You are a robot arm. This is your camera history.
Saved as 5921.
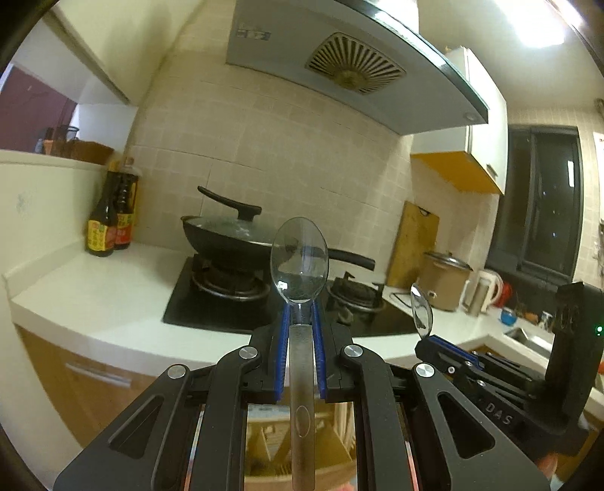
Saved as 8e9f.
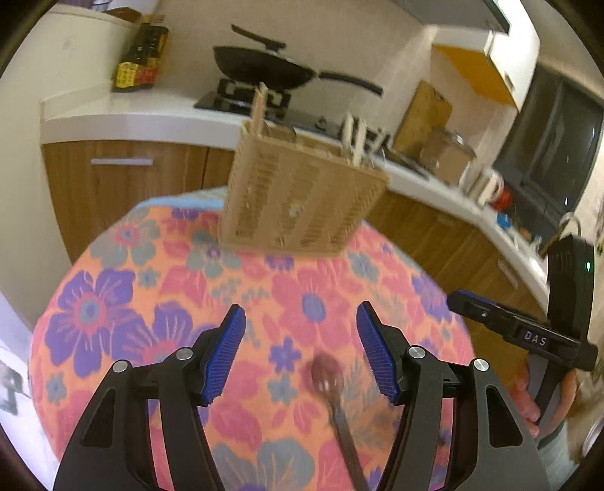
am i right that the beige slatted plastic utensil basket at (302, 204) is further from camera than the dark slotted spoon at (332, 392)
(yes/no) yes
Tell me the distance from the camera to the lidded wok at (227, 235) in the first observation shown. 45.4 cm or so.
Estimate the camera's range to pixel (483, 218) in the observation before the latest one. It's roughly 112.4 cm from the lens.
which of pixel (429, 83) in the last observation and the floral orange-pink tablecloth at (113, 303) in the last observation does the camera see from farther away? It's pixel (429, 83) in the last observation.
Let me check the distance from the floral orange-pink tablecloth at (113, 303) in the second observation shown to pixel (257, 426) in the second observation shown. Looks like 17.4 cm.
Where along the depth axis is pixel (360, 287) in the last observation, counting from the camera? Around 32.2 cm.
